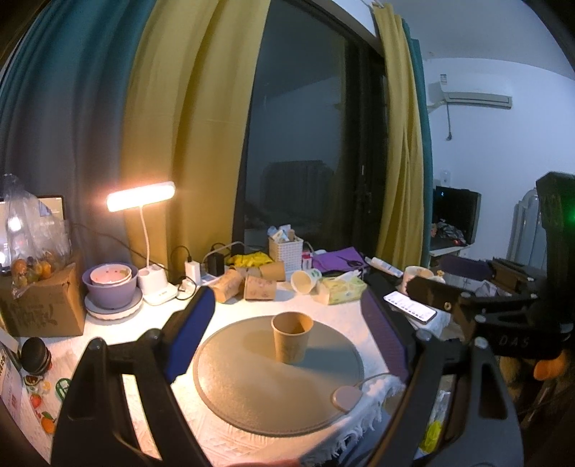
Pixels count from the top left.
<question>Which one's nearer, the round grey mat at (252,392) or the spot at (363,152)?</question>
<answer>Going with the round grey mat at (252,392).</answer>
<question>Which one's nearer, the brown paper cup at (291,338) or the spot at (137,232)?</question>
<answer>Going with the brown paper cup at (291,338).</answer>
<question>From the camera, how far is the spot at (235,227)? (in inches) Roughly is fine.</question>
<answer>29 in from the camera.</answer>
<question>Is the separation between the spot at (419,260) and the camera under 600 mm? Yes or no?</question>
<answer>No.</answer>
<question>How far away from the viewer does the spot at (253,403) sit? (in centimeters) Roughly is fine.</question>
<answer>26 cm or so.</answer>
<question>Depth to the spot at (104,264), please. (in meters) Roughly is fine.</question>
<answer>Roughly 0.45 m from the viewpoint.</answer>
